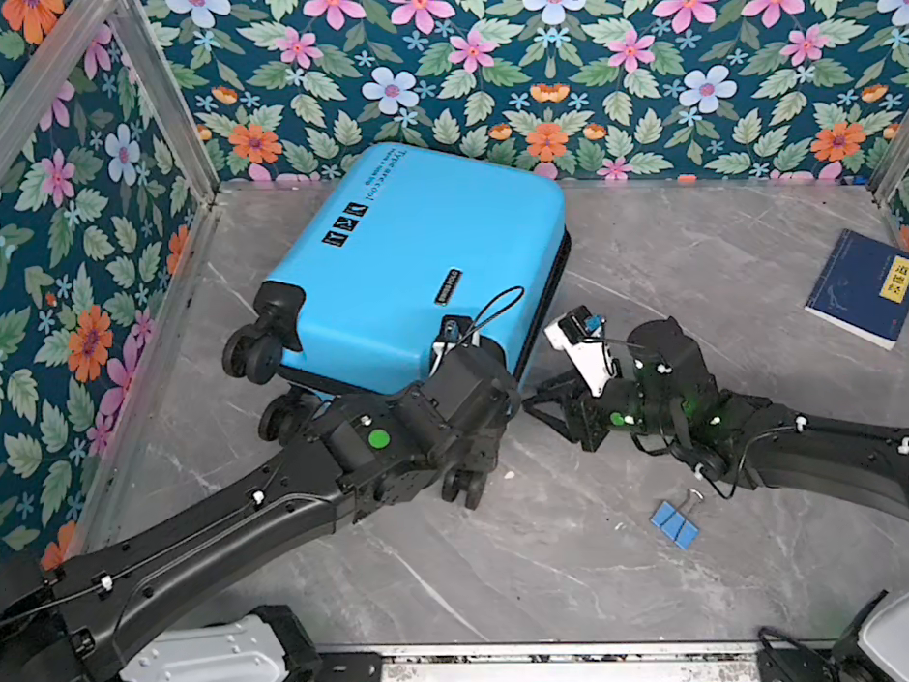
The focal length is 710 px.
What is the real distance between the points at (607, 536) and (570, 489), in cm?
7.1
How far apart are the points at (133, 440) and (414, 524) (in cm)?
40.9
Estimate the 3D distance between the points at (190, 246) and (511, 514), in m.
0.718
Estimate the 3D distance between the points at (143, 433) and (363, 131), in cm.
55.5
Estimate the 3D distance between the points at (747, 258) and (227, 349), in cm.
77.6
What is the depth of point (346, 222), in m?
0.884
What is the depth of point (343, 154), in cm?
120.2
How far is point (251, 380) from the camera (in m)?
0.788
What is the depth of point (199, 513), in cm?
46.6
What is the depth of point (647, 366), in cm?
68.5
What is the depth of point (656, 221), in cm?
117.6
